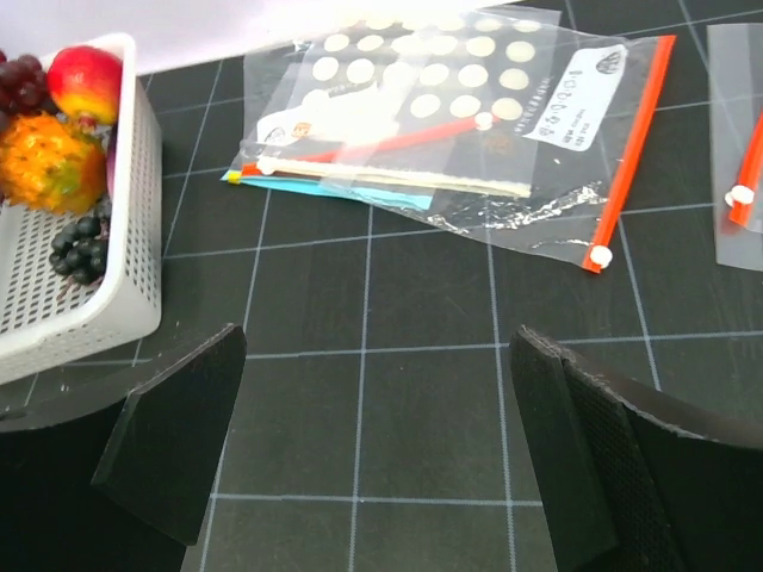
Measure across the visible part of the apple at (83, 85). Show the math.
Physical size ≈ 6.9 cm
Edge pixels: (80, 118), (87, 45)
Apparent size = √((87 − 80)² + (118 − 45)²) = 73 px
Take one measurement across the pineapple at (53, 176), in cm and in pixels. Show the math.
Physical size ≈ 9.4 cm
Edge pixels: (53, 116), (53, 212)
Apparent size = 212 − 116 = 96 px
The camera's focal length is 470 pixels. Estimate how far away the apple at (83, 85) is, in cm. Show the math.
Distance = focal length × physical size / apparent size = 470 × 6.9 / 73 = 44.4 cm
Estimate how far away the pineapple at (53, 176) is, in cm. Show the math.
Distance = focal length × physical size / apparent size = 470 × 9.4 / 96 = 46.0 cm
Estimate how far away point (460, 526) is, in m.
0.301
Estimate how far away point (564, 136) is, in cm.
42.1
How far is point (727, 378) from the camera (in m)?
0.306
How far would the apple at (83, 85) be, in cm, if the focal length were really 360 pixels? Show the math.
Distance = focal length × physical size / apparent size = 360 × 6.9 / 73 = 34.0 cm
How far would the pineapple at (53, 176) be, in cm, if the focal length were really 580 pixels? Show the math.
Distance = focal length × physical size / apparent size = 580 × 9.4 / 96 = 56.8 cm
